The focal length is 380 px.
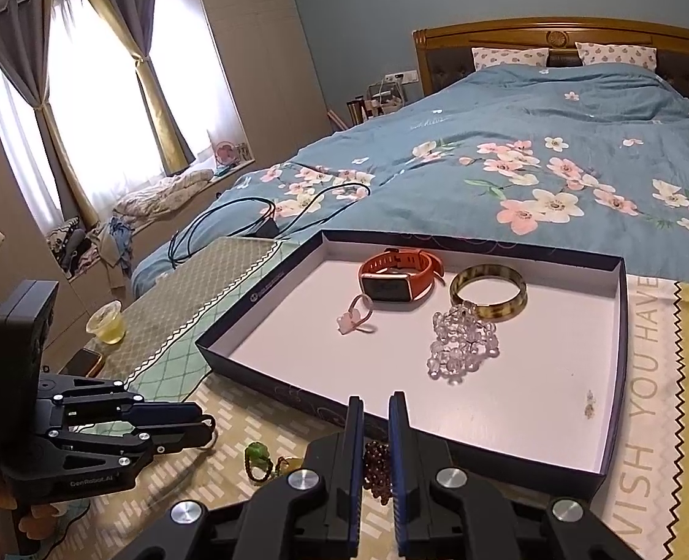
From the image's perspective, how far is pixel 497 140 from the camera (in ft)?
2.533

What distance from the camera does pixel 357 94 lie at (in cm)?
266.5

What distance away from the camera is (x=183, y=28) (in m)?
2.095

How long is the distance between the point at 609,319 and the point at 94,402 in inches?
14.88

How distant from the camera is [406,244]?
35.3 centimetres

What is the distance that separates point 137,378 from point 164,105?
8.248 ft

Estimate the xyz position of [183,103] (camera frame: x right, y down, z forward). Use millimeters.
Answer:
(-1169, -1283, 2333)

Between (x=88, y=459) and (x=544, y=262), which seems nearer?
(x=88, y=459)

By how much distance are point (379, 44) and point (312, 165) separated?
1.752 m

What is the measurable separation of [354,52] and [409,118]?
1.534 m

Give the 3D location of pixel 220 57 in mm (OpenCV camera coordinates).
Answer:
(-847, -1495, 2111)

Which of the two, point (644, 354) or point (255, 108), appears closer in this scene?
point (644, 354)

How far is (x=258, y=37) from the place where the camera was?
2.281m

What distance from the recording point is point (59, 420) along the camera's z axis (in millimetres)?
176

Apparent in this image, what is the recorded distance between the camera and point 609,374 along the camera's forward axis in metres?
0.189

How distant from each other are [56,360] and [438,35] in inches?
115.17

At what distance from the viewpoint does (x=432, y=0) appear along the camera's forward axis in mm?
1871

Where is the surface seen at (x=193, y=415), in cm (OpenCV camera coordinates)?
(-11.2, 9.6, 24.6)

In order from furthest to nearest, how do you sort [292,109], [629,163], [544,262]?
[292,109] → [629,163] → [544,262]

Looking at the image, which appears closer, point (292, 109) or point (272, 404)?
point (272, 404)

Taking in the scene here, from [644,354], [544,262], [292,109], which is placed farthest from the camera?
[292,109]

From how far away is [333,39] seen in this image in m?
2.474

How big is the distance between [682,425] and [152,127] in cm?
286.1
